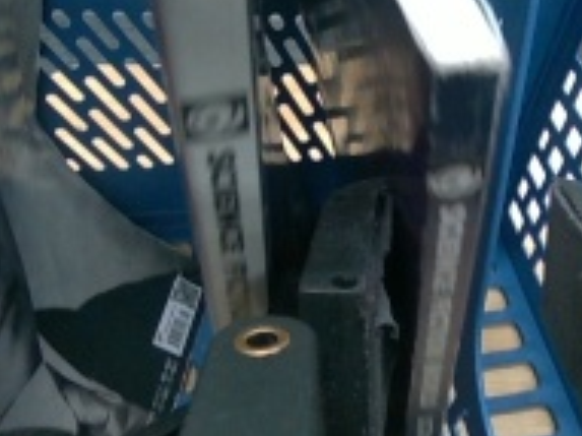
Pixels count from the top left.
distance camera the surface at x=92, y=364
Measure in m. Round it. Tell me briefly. Measured from the camera, the surface at x=92, y=364 is 0.29 m away.
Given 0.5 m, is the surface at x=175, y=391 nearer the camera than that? yes
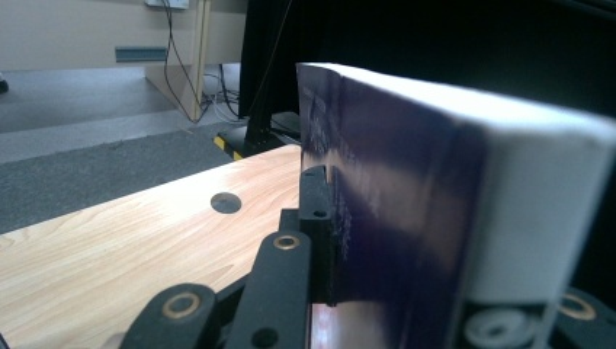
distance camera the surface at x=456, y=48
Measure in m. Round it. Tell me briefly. Measured from the camera, the surface at x=456, y=48 is 0.98 m away.
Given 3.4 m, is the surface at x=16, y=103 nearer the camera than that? yes
